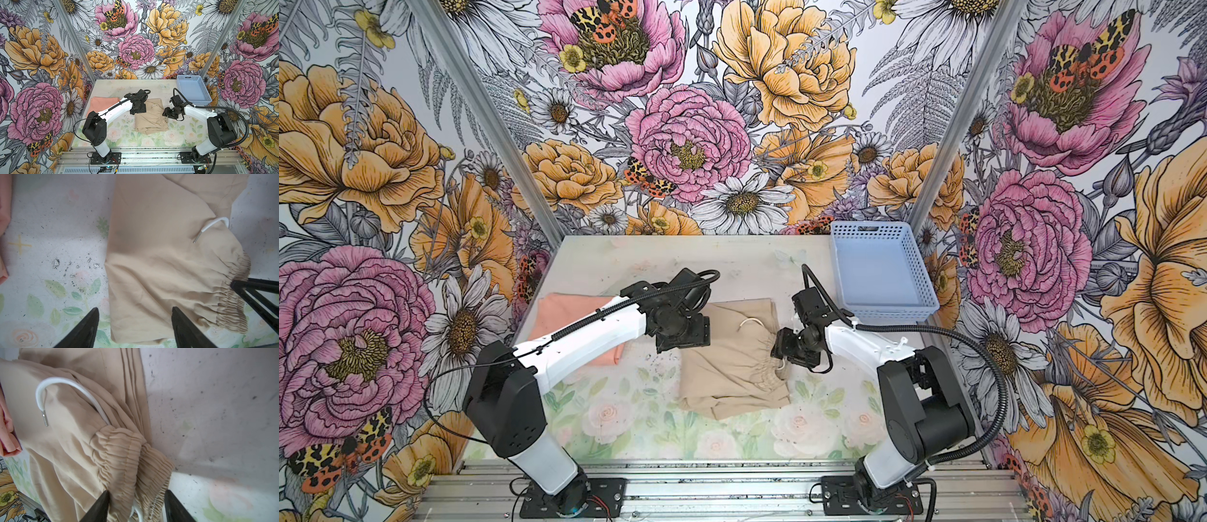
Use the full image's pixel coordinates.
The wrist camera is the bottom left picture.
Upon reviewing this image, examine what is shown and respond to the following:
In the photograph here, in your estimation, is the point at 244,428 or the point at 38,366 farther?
the point at 38,366

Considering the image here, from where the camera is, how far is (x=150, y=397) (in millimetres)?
102

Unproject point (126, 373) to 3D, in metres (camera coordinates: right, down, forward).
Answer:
(-0.011, -0.065, 0.102)

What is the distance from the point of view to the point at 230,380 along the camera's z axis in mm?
75

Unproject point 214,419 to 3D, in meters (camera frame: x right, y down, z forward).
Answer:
(0.068, -0.016, 0.086)

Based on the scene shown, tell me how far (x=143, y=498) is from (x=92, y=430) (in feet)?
0.255

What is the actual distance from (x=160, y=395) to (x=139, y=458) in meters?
0.062

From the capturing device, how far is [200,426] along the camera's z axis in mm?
91

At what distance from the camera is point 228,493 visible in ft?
0.315

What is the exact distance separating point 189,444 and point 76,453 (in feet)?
0.393

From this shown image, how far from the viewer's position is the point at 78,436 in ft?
0.308

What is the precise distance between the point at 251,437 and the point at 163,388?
0.082m

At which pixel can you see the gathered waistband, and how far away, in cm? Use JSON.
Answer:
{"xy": [120, 456], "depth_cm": 8.3}

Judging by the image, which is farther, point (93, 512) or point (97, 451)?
point (97, 451)

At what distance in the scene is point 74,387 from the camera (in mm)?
97

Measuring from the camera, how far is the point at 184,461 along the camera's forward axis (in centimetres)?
10.5

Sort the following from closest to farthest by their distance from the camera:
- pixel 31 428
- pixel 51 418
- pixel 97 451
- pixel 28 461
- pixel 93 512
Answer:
pixel 93 512 < pixel 97 451 < pixel 51 418 < pixel 31 428 < pixel 28 461

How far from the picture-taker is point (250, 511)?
0.092 metres
